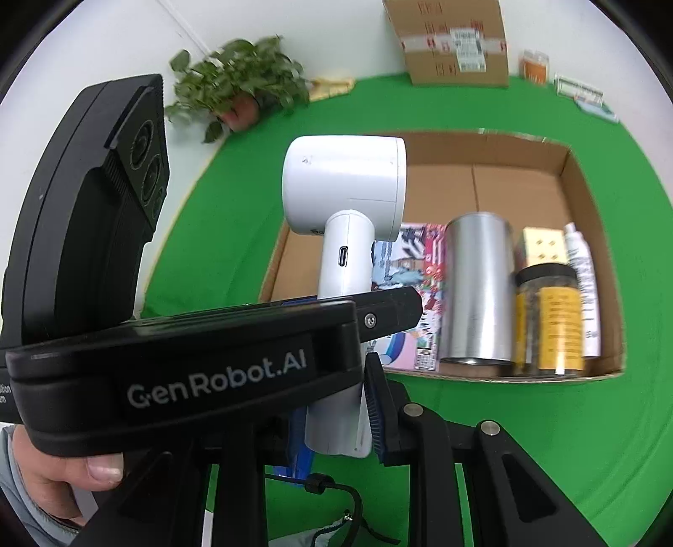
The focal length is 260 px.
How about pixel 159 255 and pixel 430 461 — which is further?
pixel 159 255

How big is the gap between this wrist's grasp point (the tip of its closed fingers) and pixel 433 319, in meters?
0.244

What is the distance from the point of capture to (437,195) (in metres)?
0.449

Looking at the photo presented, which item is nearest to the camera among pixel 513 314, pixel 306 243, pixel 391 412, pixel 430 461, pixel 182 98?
pixel 430 461

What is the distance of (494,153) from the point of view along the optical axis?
38.9cm

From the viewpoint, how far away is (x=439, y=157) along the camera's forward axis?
44.6cm

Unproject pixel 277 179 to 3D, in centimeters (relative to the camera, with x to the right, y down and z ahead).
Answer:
(-17.1, -32.1, 68.7)

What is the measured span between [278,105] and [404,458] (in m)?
1.192

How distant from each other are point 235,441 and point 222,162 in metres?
1.076

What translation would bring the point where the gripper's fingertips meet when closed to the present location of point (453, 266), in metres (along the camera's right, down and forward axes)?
(0.155, -0.069, 0.193)

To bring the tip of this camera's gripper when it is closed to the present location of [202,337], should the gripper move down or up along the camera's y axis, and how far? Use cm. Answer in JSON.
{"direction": "up", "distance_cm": 2.7}

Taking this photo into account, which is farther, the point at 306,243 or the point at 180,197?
the point at 180,197

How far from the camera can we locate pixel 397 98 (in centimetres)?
67.9

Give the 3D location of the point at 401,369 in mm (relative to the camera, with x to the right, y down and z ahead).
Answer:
(85, 104, 328)

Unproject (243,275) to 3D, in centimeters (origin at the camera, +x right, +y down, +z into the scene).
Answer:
(-21.9, -3.7, 58.0)

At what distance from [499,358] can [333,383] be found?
26.5 cm

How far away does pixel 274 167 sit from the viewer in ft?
2.358

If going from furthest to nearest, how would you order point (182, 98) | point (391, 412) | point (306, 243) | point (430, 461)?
1. point (182, 98)
2. point (306, 243)
3. point (391, 412)
4. point (430, 461)

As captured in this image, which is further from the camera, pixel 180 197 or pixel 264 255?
pixel 180 197

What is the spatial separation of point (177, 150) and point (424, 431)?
43.61 inches

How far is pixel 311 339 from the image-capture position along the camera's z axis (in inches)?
2.70

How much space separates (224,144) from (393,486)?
1.284 meters

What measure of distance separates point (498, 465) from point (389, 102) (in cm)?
93.5

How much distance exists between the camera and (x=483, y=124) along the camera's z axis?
0.515 m

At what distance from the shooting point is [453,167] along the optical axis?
45.4 cm

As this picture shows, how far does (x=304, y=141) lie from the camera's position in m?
0.116

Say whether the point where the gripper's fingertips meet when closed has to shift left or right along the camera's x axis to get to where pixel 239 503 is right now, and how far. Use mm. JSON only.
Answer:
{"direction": "left", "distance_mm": 23}
